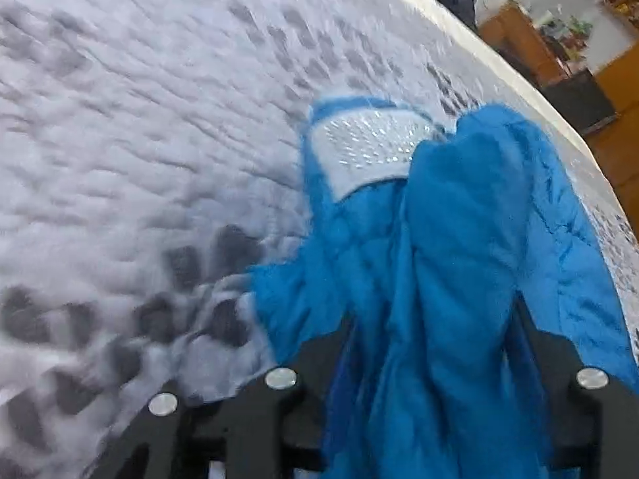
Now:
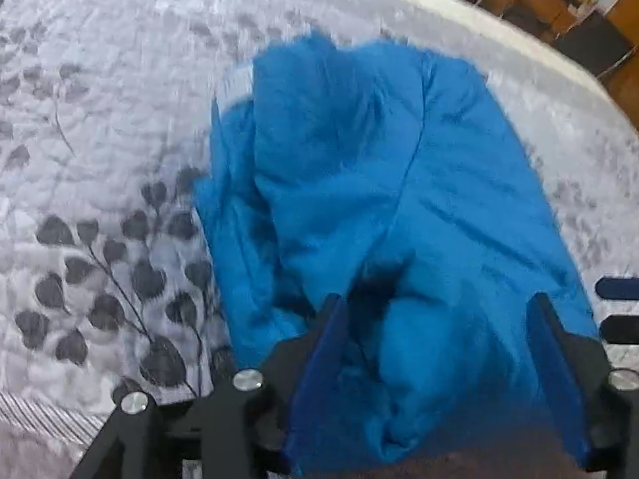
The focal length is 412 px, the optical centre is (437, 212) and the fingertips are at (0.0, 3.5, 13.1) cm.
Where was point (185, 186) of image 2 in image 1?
[228, 259]
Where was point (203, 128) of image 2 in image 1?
[250, 166]
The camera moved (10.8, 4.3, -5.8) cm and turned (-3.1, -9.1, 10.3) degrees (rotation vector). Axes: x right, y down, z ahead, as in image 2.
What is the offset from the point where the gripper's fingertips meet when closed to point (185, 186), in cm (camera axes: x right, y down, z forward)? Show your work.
Match in image 1: (228, 259)
Lens distortion: too large to triangulate
Depth by eye: about 24.1 cm
Right of the camera: about -17.1 cm
Down from the camera: about -1.7 cm
Offset = (right, down, depth) - fingertips = (-17.1, -1.7, 24.1) - (0.0, 3.5, 13.1) = (-17.1, -5.2, 11.0) cm
Between the fingers? no
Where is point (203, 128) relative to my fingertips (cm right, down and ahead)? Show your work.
Match in image 1: (250, 166)
Lens distortion: too large to triangulate
Depth by eye: about 27.8 cm
Right of the camera: about -18.2 cm
Down from the camera: about -6.5 cm
Offset = (right, down, depth) - fingertips = (-18.2, -6.5, 27.8) - (0.0, 3.5, 13.1) = (-18.2, -10.0, 14.7) cm
Between the fingers? no
